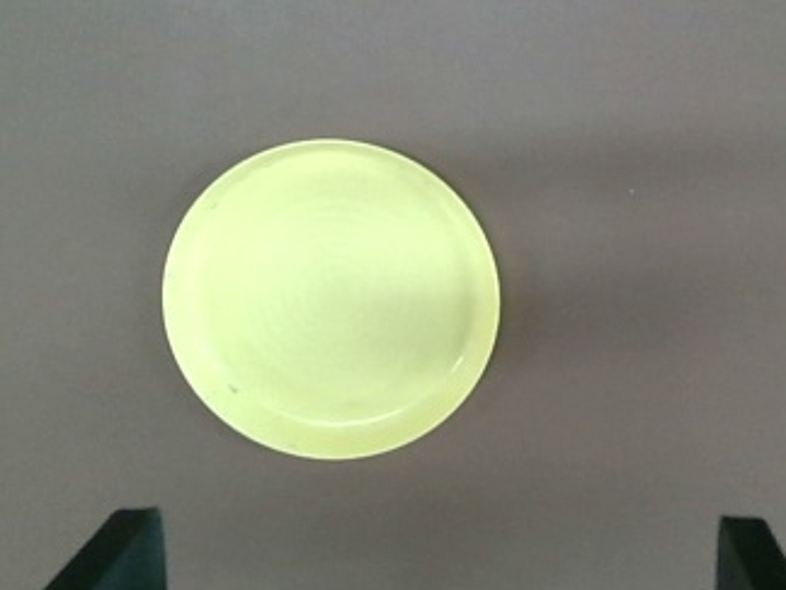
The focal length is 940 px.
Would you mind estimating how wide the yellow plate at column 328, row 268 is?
18.6 cm.
